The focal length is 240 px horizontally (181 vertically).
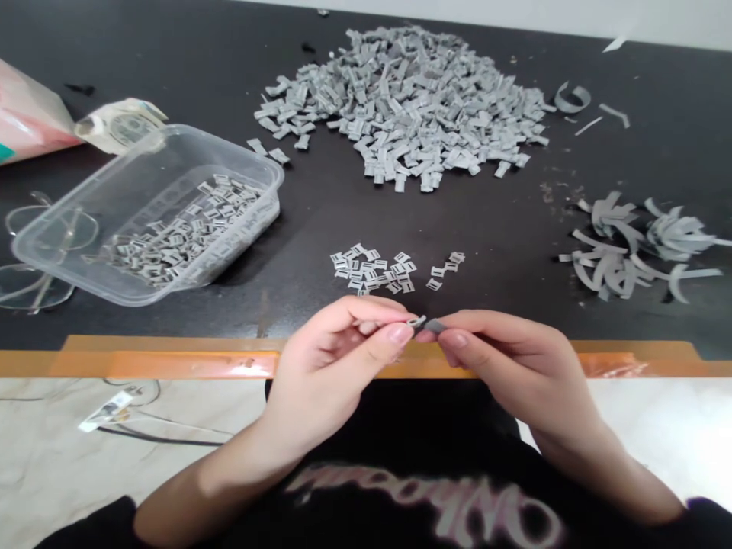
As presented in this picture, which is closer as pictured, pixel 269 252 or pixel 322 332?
pixel 322 332

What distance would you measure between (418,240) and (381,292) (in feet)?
0.267

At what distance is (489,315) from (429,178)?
211 mm

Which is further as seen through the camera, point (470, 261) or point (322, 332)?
point (470, 261)

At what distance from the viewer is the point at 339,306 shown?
13.8 cm

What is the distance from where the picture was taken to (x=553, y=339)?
120mm

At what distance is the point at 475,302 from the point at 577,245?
5.70 inches

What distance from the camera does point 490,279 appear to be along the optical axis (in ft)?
0.765

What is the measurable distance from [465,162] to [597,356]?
29.6 cm

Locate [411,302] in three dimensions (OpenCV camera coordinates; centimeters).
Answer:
(4.4, 3.6, 22.9)

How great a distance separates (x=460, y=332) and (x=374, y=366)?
1.99 inches

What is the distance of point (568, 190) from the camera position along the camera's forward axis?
0.256m

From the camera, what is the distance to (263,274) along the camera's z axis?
0.784 ft

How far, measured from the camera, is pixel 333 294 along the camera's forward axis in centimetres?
23.1

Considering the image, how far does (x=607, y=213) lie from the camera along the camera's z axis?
0.801 ft

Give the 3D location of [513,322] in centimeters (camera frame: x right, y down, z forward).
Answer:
(8.1, 3.5, 12.3)

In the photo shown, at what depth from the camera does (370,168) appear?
25.9 centimetres

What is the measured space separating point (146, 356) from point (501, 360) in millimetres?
1249

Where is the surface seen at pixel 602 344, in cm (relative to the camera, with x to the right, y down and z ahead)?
(22.9, 9.0, 21.1)

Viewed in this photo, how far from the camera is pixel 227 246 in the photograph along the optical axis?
0.220m
